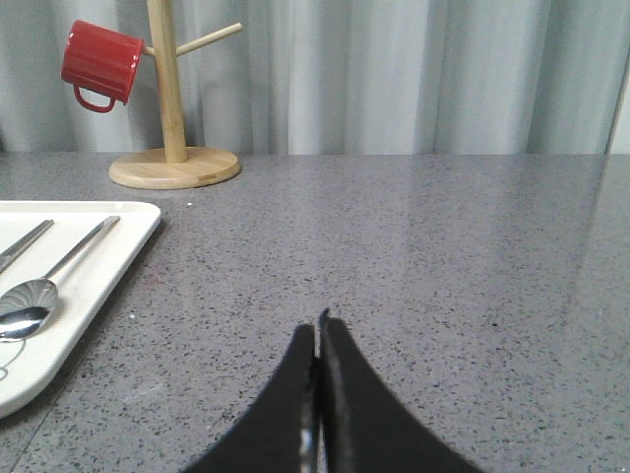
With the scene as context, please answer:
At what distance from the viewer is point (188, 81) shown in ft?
2.066

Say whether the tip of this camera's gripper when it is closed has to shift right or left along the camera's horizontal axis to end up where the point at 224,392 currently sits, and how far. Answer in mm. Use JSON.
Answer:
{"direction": "left", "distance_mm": 46}

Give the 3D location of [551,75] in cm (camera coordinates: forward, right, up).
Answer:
(64.8, 31.8, 19.8)

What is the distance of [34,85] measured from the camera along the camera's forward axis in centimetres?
64.5

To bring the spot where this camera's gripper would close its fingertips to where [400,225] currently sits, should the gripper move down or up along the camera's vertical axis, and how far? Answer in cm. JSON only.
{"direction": "up", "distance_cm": 3.2}

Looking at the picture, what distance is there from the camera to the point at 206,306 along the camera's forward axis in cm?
31.4

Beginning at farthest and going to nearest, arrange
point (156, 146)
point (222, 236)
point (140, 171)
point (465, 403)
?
point (156, 146), point (140, 171), point (222, 236), point (465, 403)

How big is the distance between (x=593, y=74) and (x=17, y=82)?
75.4 cm

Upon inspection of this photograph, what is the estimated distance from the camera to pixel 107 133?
660 millimetres

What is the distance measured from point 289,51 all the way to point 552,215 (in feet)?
1.187

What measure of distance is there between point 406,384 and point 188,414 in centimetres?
10.8

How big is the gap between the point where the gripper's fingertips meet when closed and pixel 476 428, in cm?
14.3

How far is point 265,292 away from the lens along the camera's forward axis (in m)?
0.331

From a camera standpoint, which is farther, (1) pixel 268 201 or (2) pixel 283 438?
(1) pixel 268 201

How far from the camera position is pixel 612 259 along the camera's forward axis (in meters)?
0.382

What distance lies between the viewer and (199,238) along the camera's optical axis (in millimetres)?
410

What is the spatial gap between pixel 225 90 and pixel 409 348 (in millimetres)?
462

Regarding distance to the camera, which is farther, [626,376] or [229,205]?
[229,205]

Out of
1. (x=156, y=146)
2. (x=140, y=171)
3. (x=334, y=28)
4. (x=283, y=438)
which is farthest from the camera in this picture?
(x=156, y=146)

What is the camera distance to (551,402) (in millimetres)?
239

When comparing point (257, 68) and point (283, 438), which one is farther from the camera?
point (257, 68)

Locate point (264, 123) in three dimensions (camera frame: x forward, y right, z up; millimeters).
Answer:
(664, -65, 139)

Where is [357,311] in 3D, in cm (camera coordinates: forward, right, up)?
(30.9, 2.9, -5.5)

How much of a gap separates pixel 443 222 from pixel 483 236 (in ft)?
0.136

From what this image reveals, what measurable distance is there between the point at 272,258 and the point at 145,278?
9.4 cm

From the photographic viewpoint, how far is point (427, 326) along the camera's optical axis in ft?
0.972

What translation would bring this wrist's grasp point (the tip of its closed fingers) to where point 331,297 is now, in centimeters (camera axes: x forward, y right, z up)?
(20.9, 1.0, -1.6)
